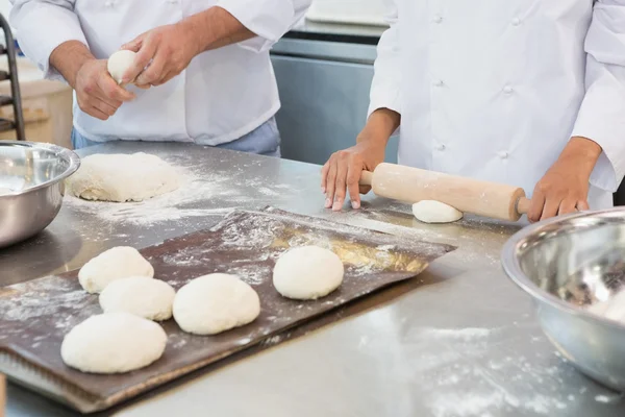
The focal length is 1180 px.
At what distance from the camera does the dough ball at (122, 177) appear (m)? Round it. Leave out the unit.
2.7
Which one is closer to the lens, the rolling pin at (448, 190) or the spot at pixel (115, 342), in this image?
spot at pixel (115, 342)
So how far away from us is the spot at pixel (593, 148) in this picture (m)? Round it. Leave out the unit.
2.5
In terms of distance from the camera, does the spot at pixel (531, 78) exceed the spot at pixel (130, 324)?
Yes
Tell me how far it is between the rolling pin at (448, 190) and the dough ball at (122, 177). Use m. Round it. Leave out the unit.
0.8
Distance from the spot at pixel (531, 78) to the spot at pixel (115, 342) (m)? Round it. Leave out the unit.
1.2
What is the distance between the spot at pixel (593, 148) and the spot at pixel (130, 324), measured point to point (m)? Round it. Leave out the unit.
1.1
